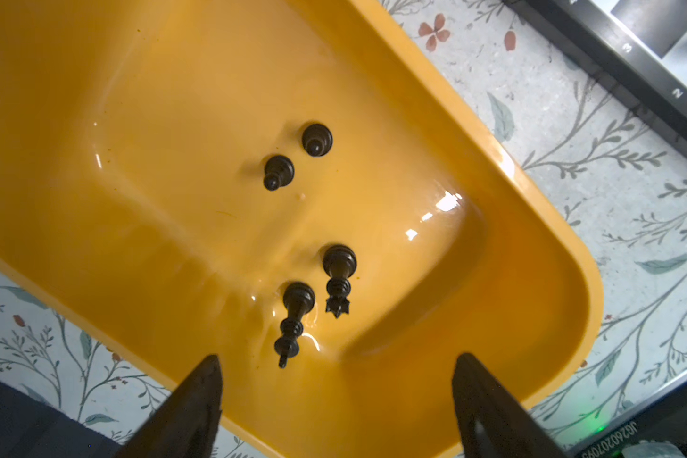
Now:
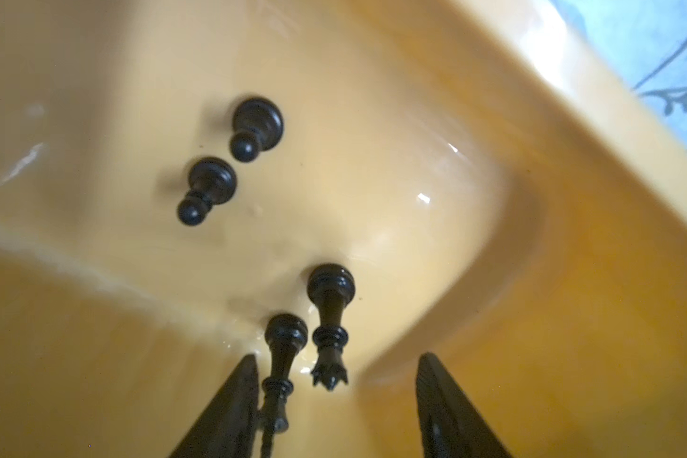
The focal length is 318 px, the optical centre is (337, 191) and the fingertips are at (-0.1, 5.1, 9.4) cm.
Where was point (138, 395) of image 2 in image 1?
[194, 311]
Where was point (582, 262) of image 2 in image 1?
[509, 268]
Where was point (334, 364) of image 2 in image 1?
[342, 298]
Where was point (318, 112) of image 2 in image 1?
[354, 141]
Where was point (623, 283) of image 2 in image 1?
[528, 274]
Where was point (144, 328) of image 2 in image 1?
[201, 269]
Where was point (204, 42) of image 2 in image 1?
[297, 87]
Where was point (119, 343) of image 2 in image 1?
[184, 274]
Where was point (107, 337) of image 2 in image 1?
[178, 268]
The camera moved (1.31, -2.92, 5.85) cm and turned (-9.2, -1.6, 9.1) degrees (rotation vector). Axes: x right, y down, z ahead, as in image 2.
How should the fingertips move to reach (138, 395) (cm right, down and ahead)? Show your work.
Same point in image 1: (194, 311)
Lens distortion: small
Without the rotation = (194, 311) rotated by (9.2, 1.6, -9.1) degrees = (227, 274)
Shift in y = 274 − 395 = -121 px
Pixels from centre = 274 − 191 = 83 px
Depth = (focal length × move down − pixels from centre × move ahead) / shift = (318 × (-2.92) − 83 × 5.85) / (-121) = (-928.56 − 485.55) / (-121) = -1414.11 / (-121) = 11.7 cm
Right of the camera ≈ -7.3 cm
Down from the camera ≈ 7.0 cm
Offset = (right, down, depth) − fingertips = (-7.3, 7.0, 11.7) − (-0.1, 5.1, 9.4) = (-7.2, 1.9, 2.3) cm
Between the fingers? no
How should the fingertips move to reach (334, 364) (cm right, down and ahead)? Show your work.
Same point in image 1: (342, 298)
Lens distortion: small
Without the rotation = (342, 298) rotated by (9.2, 1.6, -9.1) degrees = (363, 241)
Shift in y = 241 − 364 = -123 px
Pixels from centre = 241 − 191 = 50 px
Depth = (focal length × move down − pixels from centre × move ahead) / shift = (318 × (-2.92) − 50 × 5.85) / (-123) = (-928.56 − 292.5) / (-123) = -1221.06 / (-123) = 9.9 cm
Right of the camera ≈ -0.1 cm
Down from the camera ≈ 5.0 cm
Offset = (right, down, depth) − fingertips = (-0.1, 5.0, 9.9) − (-0.1, 5.1, 9.4) = (0.0, -0.1, 0.5) cm
Between the fingers? yes
